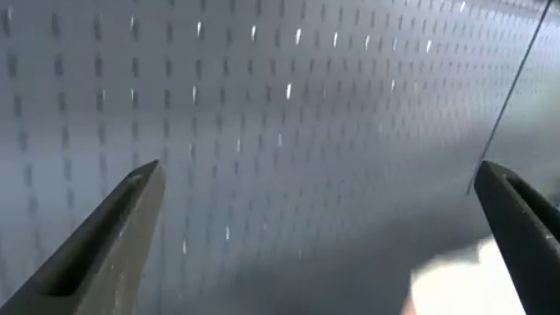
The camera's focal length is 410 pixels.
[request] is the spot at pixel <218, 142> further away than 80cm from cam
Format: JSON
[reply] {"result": false}
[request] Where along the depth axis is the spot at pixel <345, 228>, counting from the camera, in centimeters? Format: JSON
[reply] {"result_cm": 60.3}
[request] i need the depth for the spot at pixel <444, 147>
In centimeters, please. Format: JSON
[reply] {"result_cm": 71.1}
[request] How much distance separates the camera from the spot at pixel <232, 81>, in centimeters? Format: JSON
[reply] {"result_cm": 39.7}
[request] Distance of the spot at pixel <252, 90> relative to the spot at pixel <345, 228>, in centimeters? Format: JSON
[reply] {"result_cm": 28.5}
